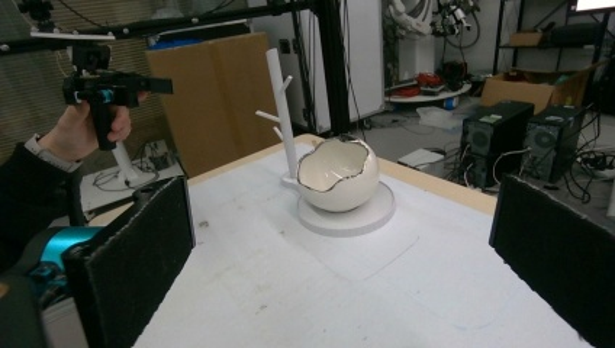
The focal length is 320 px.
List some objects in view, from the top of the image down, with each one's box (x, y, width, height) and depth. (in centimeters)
- black metal shelf: [0, 0, 351, 135]; 145.2 cm
- large cardboard box: [146, 33, 134, 144]; 199.1 cm
- large cardboard box: [482, 62, 123, 53]; 206.9 cm
- black computer tower: [460, 100, 74, 88]; 152.6 cm
- black computer tower: [522, 106, 63, 77]; 144.8 cm
- white ceramic bowl: [297, 135, 83, 77]; 55.3 cm

